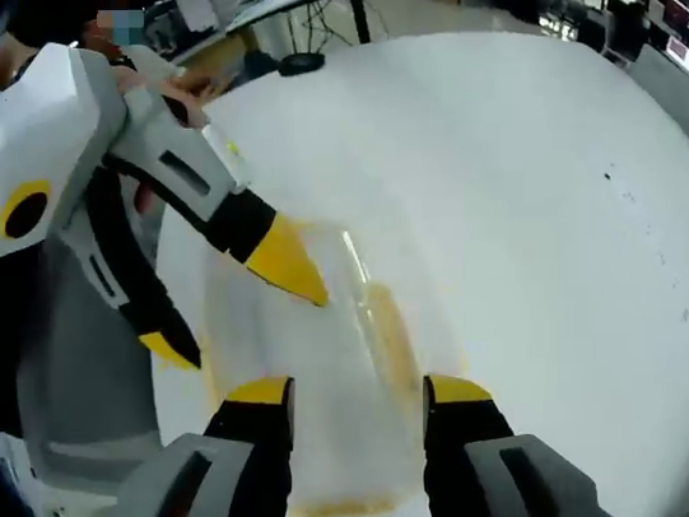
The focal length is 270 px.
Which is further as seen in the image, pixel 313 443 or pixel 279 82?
pixel 279 82

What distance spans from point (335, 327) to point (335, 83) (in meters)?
0.386

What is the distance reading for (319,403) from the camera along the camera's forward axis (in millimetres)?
190

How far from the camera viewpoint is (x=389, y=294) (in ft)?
0.708

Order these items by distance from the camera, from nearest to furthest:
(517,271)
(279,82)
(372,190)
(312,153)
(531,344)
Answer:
(531,344) < (517,271) < (372,190) < (312,153) < (279,82)

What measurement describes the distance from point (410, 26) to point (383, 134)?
2.551 m

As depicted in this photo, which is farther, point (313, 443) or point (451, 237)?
point (451, 237)

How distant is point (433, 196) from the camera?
0.805 feet

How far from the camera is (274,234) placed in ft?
0.374

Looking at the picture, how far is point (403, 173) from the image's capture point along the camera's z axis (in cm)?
26.5

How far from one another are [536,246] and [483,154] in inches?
4.75

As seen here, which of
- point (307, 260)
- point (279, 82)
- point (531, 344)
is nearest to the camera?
point (307, 260)

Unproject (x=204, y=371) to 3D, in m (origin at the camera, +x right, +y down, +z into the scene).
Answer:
(-0.136, 0.110, 0.221)

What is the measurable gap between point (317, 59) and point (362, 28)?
13.51 inches

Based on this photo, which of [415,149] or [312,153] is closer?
[415,149]

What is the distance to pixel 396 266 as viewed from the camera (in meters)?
0.224

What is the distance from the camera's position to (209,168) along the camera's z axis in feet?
0.311

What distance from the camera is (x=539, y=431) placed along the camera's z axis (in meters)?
0.136

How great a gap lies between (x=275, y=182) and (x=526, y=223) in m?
0.273

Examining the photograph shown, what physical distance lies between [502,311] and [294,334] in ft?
0.563

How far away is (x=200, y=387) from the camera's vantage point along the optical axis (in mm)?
214

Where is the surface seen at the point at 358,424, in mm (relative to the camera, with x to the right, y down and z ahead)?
(9, 126, 177)

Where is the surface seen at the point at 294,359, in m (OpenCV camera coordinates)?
(-0.041, 0.083, 0.209)
